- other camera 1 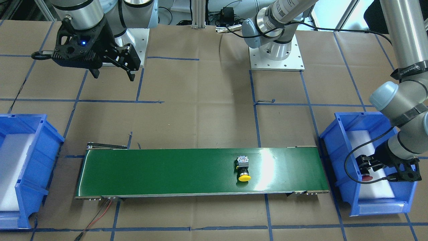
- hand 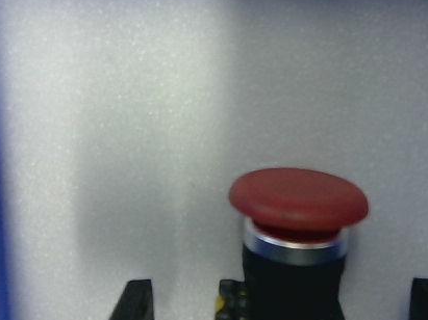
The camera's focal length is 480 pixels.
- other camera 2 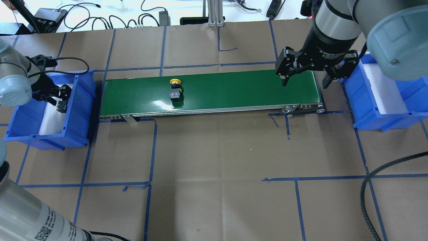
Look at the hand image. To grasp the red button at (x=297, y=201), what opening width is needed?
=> Looks like 37 mm.
